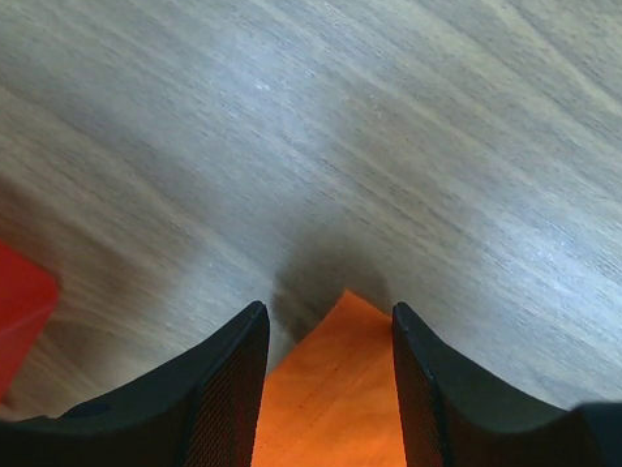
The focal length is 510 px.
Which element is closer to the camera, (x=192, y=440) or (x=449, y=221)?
(x=192, y=440)

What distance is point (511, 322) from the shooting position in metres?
0.15

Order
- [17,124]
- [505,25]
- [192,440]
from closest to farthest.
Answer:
1. [192,440]
2. [505,25]
3. [17,124]

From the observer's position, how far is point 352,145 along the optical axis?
0.487 feet

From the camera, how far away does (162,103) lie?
15.3 centimetres

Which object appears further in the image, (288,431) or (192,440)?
(288,431)

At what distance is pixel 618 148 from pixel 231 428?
12.6 centimetres

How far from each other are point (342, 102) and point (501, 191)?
0.05m

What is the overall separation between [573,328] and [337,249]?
3.01 inches

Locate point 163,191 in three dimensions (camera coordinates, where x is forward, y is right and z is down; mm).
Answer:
(158, -44, -13)

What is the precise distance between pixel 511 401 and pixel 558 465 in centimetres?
4.6

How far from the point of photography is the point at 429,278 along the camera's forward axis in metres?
0.15

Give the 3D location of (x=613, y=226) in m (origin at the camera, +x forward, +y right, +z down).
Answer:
(0.143, 0.089, -0.002)

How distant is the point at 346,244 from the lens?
0.15 metres

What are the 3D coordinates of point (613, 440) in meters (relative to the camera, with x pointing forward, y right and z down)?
(0.030, 0.019, 0.013)

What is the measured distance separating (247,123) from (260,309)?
54 mm

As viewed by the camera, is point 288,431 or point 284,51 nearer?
point 284,51

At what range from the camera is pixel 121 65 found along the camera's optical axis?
0.500 feet

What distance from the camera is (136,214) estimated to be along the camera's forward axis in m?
0.16

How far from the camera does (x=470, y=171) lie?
0.14 meters

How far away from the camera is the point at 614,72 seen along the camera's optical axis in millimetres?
135

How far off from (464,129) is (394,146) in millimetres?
20

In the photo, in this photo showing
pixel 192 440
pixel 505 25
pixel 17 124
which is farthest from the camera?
pixel 17 124
